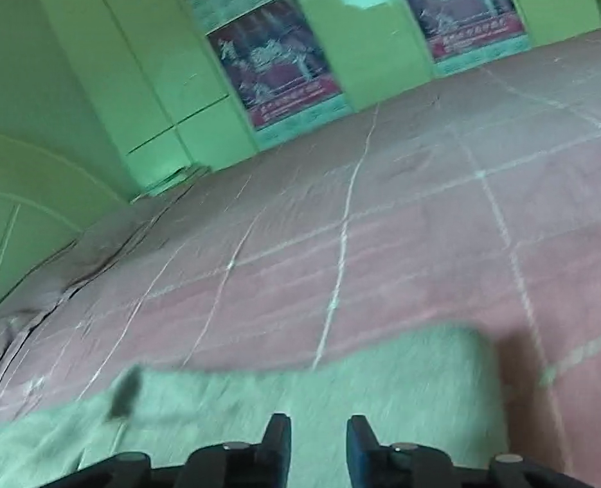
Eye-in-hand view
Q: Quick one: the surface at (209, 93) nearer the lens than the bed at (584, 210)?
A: No.
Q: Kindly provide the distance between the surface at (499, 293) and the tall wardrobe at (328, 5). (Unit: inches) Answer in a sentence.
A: The vector from the surface at (499, 293) to the tall wardrobe at (328, 5) has a length of 65.5 in.
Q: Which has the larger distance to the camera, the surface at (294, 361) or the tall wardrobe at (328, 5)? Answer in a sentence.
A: Seen from the camera, of the surface at (294, 361) and the tall wardrobe at (328, 5) the further one is the tall wardrobe at (328, 5).
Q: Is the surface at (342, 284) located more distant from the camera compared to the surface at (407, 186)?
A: No.
